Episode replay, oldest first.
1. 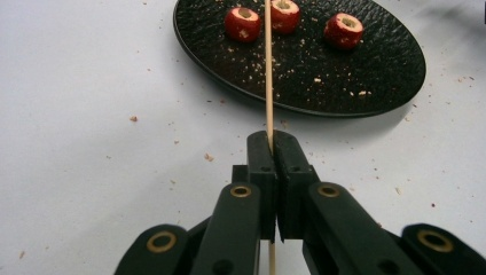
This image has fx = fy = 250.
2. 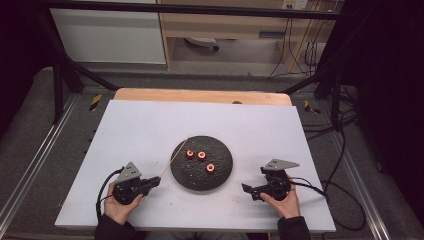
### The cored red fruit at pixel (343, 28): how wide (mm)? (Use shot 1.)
31

